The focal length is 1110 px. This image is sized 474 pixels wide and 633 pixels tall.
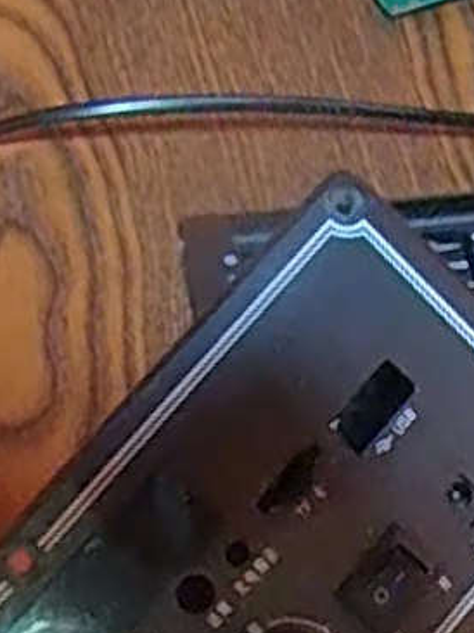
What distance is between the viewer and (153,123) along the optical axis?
344 mm

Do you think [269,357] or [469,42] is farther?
[469,42]

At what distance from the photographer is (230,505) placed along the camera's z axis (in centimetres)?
16.3

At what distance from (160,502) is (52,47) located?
24.1 cm

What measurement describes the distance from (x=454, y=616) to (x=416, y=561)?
0.035ft

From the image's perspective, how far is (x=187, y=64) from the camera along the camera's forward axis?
1.204 feet

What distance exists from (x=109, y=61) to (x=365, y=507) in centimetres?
23.3

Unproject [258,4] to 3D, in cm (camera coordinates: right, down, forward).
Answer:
(0.7, -10.3, 38.2)

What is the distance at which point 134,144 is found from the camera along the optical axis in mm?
346

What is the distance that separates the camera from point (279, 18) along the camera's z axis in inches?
14.86

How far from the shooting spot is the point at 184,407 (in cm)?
16.2

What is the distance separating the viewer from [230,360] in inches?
6.45

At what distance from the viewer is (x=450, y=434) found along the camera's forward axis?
17.1cm

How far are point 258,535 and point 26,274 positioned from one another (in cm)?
17.8

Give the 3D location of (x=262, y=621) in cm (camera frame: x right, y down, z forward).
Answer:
(0.4, 4.5, 16.3)

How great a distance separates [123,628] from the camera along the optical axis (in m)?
0.158

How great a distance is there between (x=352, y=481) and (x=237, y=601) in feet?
0.082

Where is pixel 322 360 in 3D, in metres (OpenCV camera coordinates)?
(0.013, 0.007, 0.167)

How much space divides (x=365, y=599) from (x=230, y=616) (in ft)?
0.070
